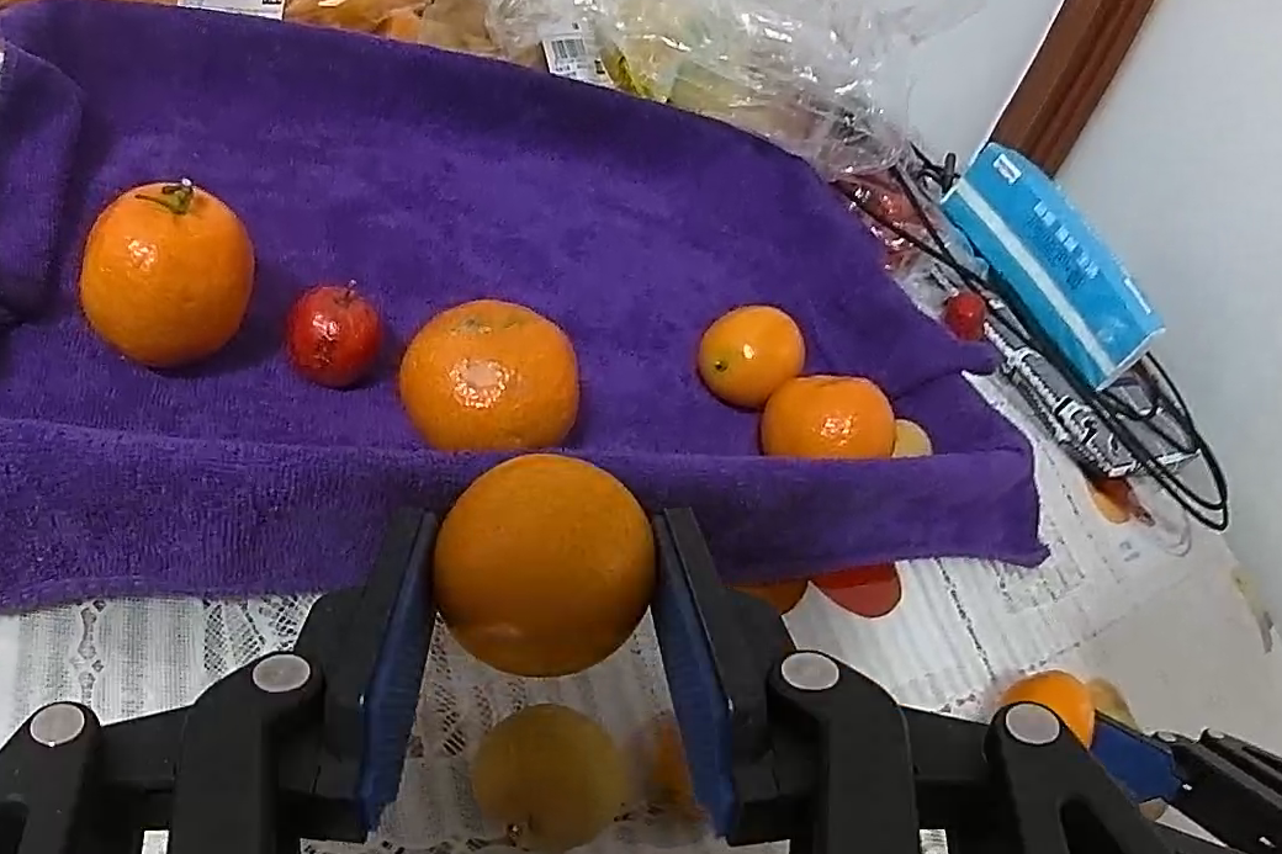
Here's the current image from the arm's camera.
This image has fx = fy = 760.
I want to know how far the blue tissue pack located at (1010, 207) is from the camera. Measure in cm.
About 38.7 cm.
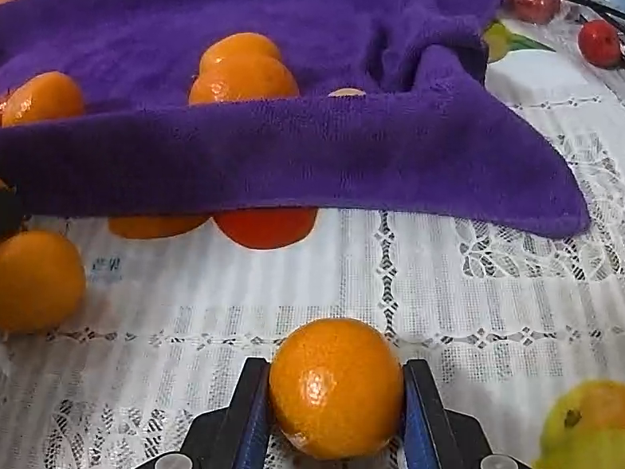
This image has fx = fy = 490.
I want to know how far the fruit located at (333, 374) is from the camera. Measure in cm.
About 10.0 cm.
